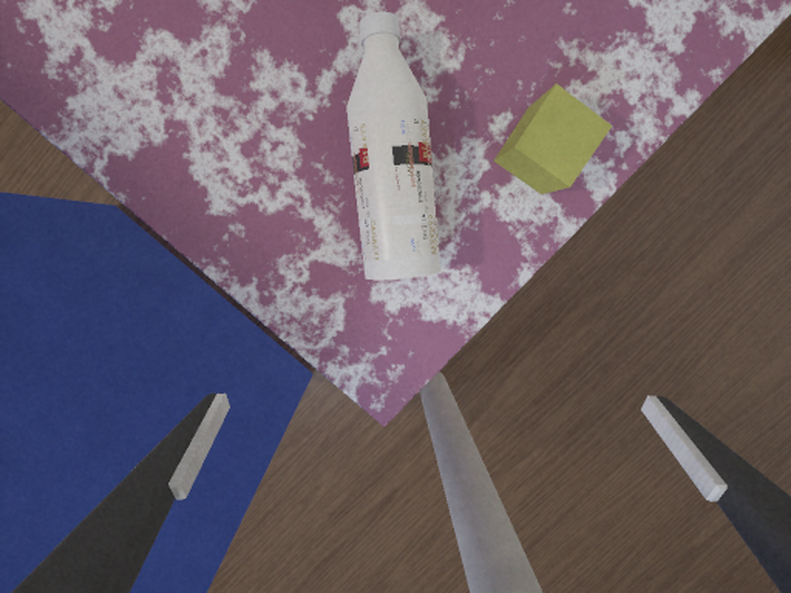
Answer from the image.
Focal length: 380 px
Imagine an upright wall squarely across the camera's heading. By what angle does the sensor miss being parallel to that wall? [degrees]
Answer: 81 deg
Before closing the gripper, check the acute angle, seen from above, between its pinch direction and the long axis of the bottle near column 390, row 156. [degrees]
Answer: 84 deg
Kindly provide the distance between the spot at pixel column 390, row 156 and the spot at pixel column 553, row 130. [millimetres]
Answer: 123 millimeters
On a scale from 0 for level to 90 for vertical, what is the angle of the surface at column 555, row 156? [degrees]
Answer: 0 deg
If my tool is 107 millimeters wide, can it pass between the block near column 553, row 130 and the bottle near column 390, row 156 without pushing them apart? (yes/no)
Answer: no
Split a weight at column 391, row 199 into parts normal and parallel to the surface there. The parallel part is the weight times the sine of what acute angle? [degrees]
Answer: 8 deg
